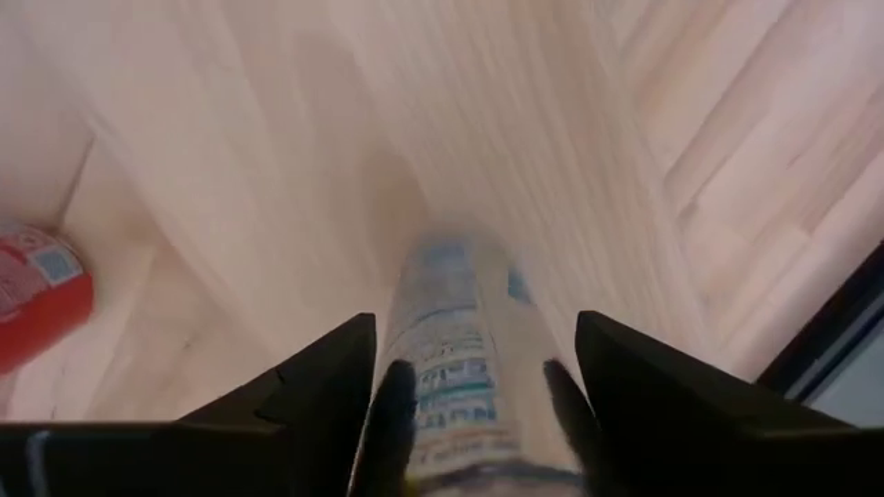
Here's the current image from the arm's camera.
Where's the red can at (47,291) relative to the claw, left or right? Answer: Going by the photo, left.
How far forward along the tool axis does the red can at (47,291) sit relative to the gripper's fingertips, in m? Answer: 0.081 m more.
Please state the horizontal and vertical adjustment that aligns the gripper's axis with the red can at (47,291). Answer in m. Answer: It's 0.183 m to the left and 0.030 m down.
